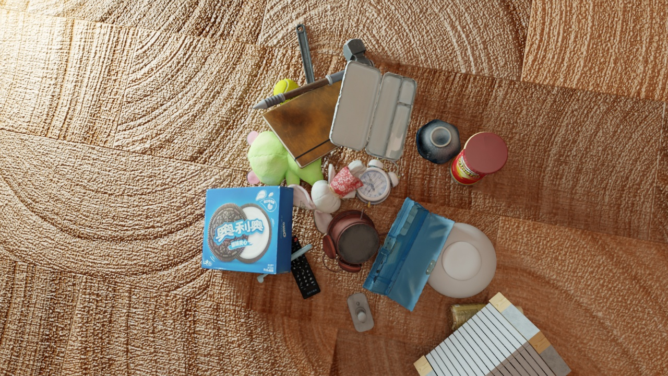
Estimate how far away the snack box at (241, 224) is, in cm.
112.2
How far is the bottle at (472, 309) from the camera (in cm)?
109.3
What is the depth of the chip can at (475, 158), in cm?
105.5
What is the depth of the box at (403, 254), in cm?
108.8
